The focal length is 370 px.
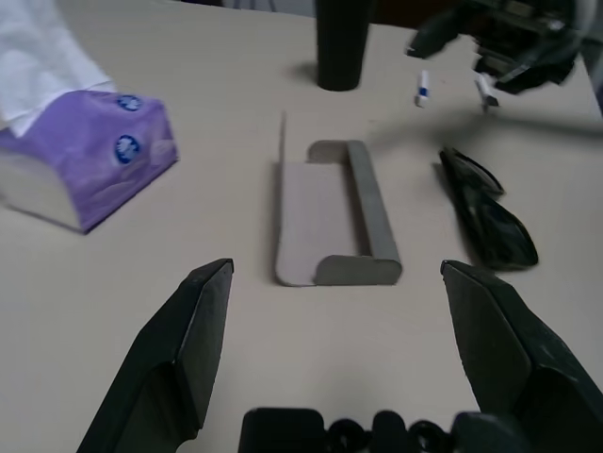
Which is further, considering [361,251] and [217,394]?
[361,251]

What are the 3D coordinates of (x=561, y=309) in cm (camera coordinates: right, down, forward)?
(16.8, 5.2, 23.8)

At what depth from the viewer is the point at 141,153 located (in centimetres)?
31.8

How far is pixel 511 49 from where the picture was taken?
11.25 inches

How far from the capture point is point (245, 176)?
0.35m

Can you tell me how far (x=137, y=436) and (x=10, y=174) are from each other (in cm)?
30.8

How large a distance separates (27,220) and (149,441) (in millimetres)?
312

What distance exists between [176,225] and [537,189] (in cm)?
32.0

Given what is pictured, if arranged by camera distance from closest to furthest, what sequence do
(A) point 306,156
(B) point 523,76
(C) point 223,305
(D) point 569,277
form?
(C) point 223,305 → (D) point 569,277 → (B) point 523,76 → (A) point 306,156

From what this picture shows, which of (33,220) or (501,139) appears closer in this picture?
(33,220)

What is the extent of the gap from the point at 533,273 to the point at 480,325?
0.670ft

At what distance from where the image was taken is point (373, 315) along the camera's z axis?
236mm

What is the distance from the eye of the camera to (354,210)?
311 mm

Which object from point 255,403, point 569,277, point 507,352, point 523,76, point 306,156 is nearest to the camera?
point 507,352

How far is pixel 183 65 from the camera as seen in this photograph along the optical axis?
574 mm

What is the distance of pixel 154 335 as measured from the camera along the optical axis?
0.266 feet

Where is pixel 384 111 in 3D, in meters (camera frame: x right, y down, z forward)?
(0.100, -0.143, 0.451)

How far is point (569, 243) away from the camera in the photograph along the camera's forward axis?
282mm

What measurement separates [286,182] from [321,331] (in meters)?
0.16

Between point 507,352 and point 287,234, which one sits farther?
point 287,234

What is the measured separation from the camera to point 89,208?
11.23 inches

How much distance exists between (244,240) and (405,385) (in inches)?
6.04

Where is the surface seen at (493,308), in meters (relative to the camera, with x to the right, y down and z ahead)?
(0.046, 0.019, 0.089)
